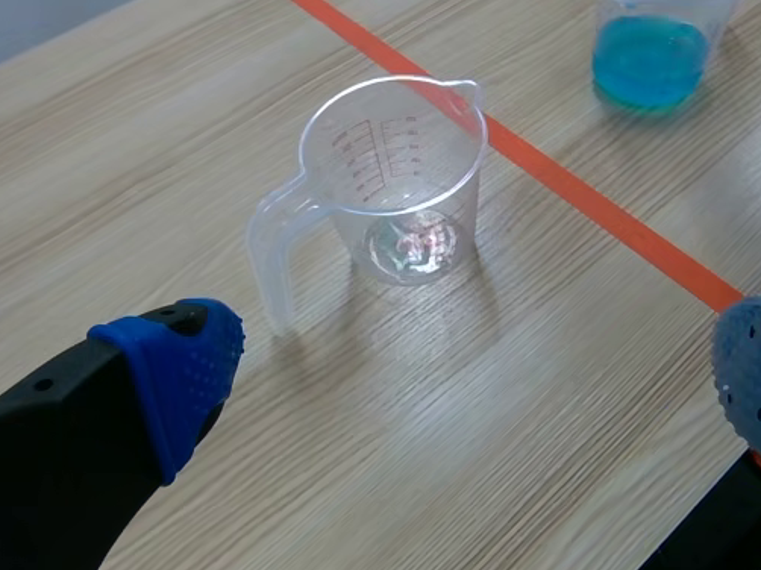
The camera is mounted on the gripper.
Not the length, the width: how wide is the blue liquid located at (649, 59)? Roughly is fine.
71 mm
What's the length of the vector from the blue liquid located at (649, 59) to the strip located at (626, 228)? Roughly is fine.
112 mm
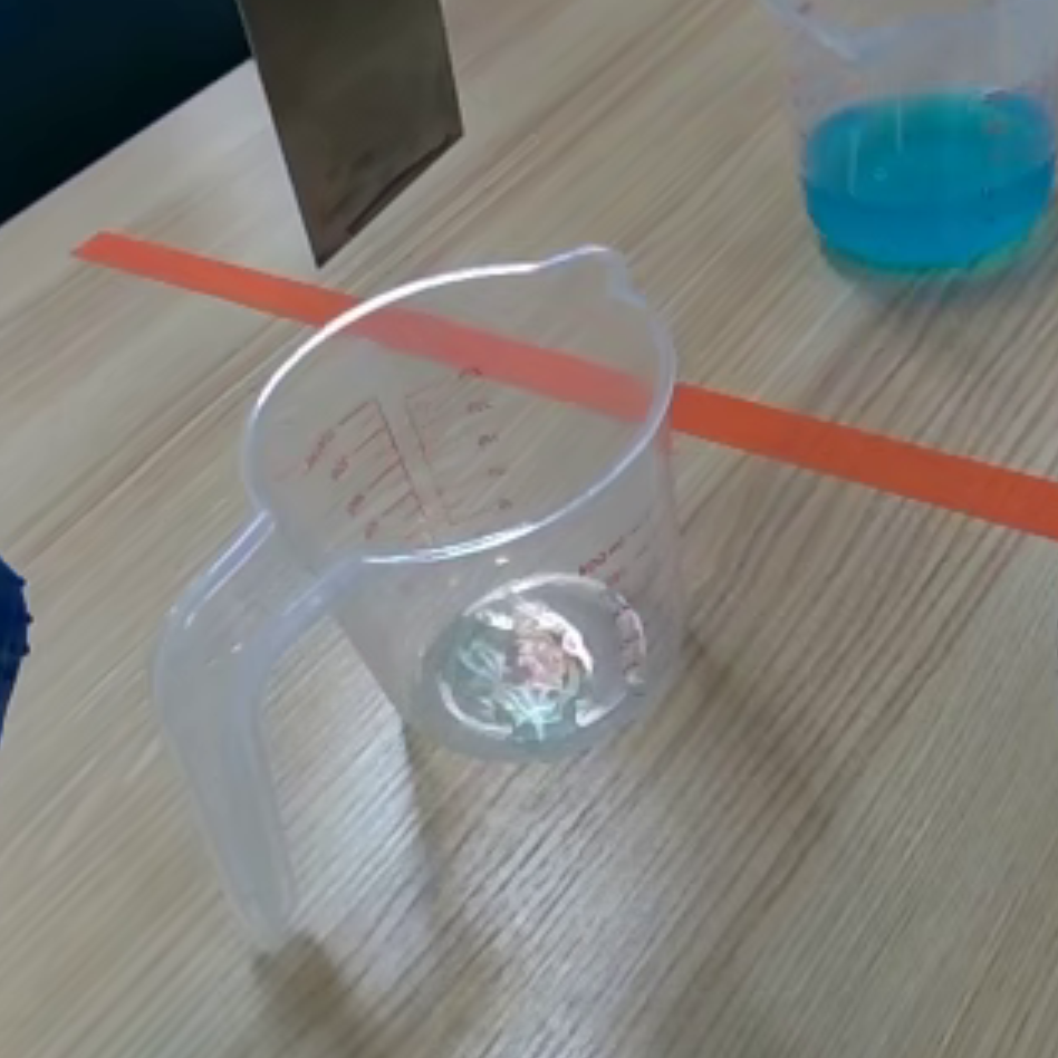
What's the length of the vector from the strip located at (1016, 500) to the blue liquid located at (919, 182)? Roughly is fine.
110 mm
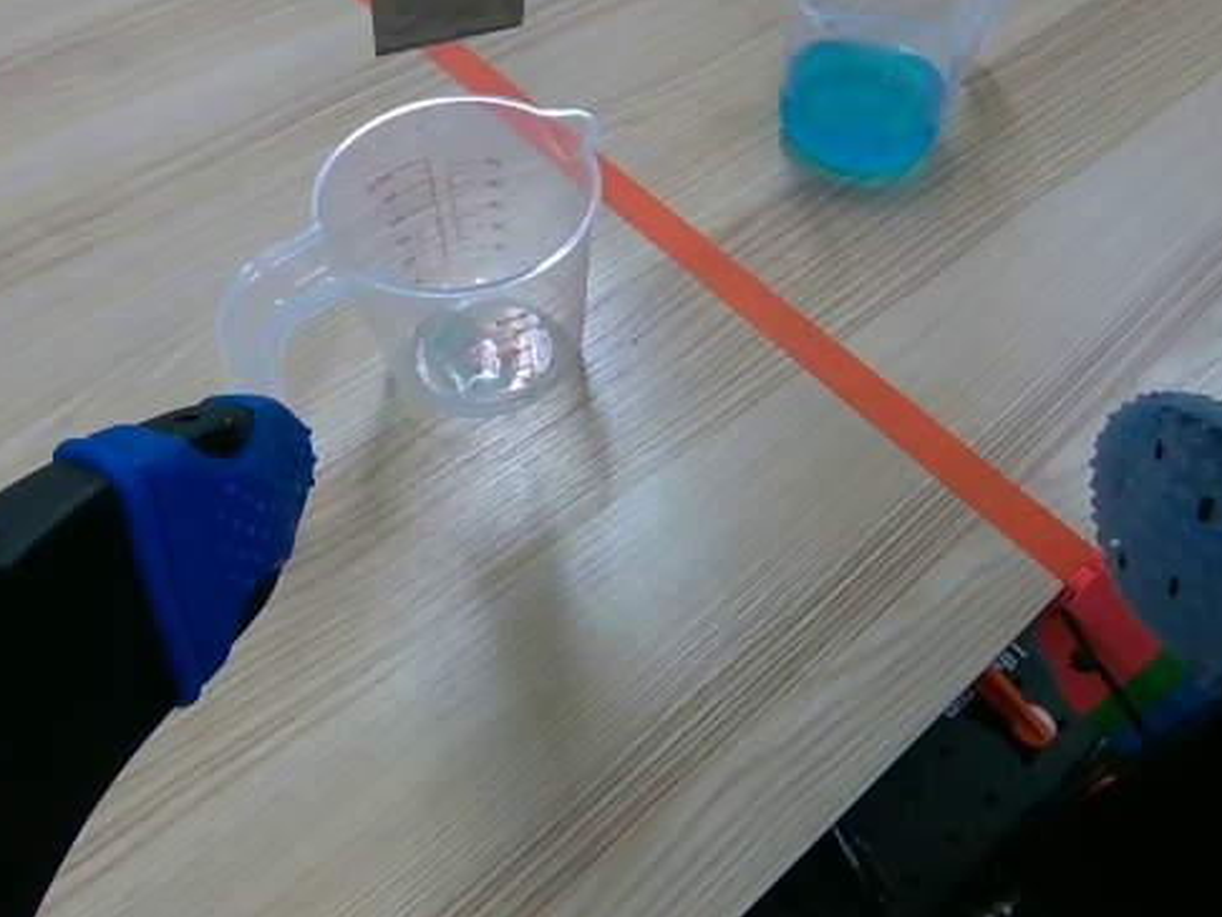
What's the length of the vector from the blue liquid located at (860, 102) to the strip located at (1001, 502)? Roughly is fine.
180 mm
